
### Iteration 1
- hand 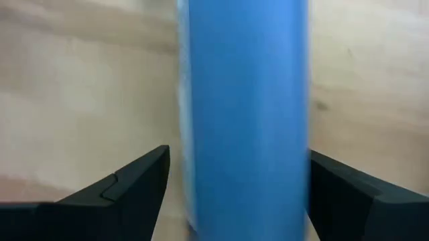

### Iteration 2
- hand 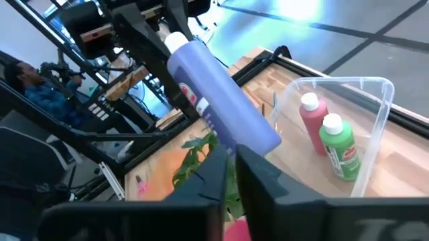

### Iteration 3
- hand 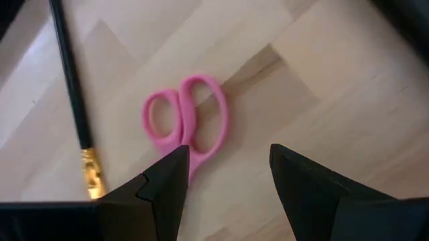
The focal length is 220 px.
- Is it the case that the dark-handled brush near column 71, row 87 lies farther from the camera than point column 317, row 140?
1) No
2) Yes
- 2) Yes
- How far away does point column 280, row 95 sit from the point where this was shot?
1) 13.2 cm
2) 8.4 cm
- 1) 13.2 cm
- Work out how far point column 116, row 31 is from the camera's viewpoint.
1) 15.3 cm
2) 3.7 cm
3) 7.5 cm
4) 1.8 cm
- 1) 15.3 cm
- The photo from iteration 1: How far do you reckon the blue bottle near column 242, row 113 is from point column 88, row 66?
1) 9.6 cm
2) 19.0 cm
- 1) 9.6 cm
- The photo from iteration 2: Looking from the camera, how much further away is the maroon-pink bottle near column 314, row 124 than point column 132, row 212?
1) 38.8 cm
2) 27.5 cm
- 1) 38.8 cm
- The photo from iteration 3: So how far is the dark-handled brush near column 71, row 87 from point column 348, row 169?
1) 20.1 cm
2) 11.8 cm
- 1) 20.1 cm
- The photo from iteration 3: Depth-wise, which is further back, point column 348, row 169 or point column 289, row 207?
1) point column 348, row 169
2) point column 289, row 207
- 1) point column 348, row 169
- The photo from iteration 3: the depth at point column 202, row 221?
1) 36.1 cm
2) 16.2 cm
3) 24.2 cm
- 2) 16.2 cm
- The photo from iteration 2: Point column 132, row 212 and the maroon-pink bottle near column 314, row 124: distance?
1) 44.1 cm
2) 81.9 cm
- 1) 44.1 cm
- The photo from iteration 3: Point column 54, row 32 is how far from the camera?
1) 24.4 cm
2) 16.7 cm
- 2) 16.7 cm
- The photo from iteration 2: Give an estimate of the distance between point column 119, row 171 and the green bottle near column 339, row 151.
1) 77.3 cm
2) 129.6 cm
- 1) 77.3 cm
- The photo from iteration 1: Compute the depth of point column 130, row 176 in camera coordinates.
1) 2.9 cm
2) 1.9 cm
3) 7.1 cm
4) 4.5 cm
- 3) 7.1 cm
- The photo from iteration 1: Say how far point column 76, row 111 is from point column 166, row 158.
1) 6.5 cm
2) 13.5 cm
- 1) 6.5 cm
